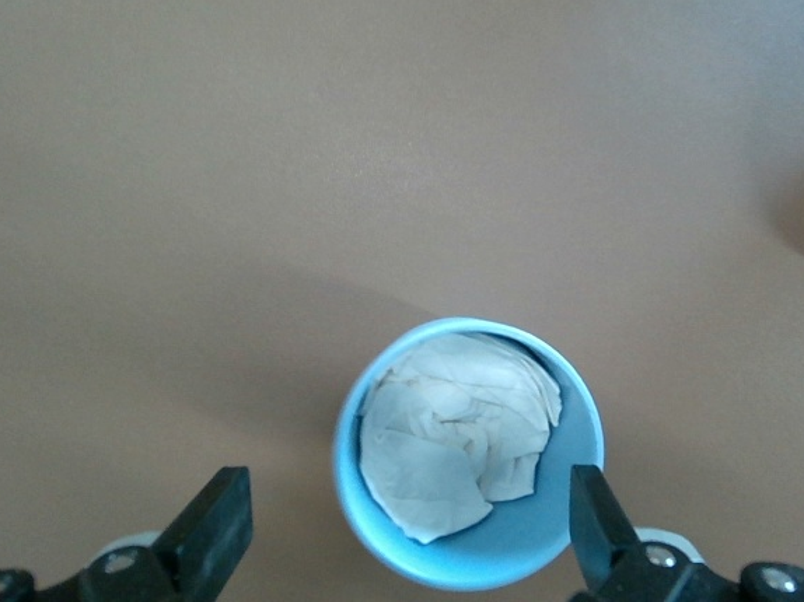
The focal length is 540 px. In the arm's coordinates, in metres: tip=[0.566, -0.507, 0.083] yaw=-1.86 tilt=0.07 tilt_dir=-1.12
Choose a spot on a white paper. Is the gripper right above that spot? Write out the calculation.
White paper: at (461, 413)
Where the gripper would land: (412, 447)
Gap right in the image ≈ 0.018 m
Gap up in the image ≈ 0.010 m
Image right, in the arm's axes = (cos(yaw), sin(yaw)) = (cos(-1.86), sin(-1.86)) = (-0.285, -0.958)
Image up, in the arm's axes = (-sin(yaw), cos(yaw)) = (0.958, -0.285)
Move = gap right × image right + gap up × image up = 0.018 × (-0.285, -0.958) + 0.010 × (0.958, -0.285) = (0.004, -0.020) m
Target = tip + move = (0.566, -0.507) + (0.004, -0.020) = (0.570, -0.527) m
Distance to move = √(0.004² + (-0.020)²) = 0.02040 m
Lined up (within 0.02 m)? 0.02040 ≥ 0.02, so no
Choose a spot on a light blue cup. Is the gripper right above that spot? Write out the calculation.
Light blue cup: at (523, 532)
Where the gripper would land: (412, 447)
Gap right in the image ≈ 0.037 m
Gap up in the image ≈ -0.026 m
Image right, in the arm's axes = (cos(yaw), sin(yaw)) = (cos(-1.86), sin(-1.86)) = (-0.285, -0.958)
Image up, in the arm's axes = (-sin(yaw), cos(yaw)) = (0.958, -0.285)
Move = gap right × image right + gap up × image up = 0.037 × (-0.285, -0.958) + (-0.026) × (0.958, -0.285) = (-0.035, -0.028) m
Target = tip + move = (0.566, -0.507) + (-0.035, -0.028) = (0.531, -0.535) m
Distance to move = √((-0.035)² + (-0.028)²) = 0.045 m
Lined up (within 0.02 m)? 0.045 ≥ 0.02, so no
